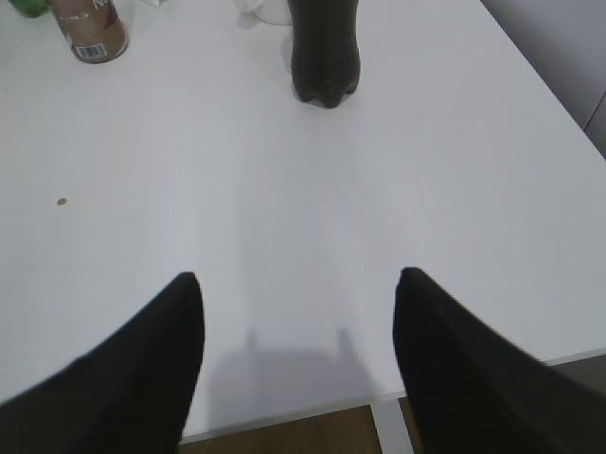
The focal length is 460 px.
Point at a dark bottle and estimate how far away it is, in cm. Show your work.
Position in the image: (325, 47)
Endpoints: (292, 54), (358, 52)
Apparent size = √((358 - 292)² + (54 - 52)²) = 66 px
True size ≈ 5.0 cm
Depth = focal length × true size / apparent size = 460 × 5.0 / 66 = 34.8 cm
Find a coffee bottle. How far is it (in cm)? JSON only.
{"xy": [93, 30], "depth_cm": 42.6}
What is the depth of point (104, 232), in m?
0.336
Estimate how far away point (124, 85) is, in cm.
42.9
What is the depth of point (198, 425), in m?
0.257
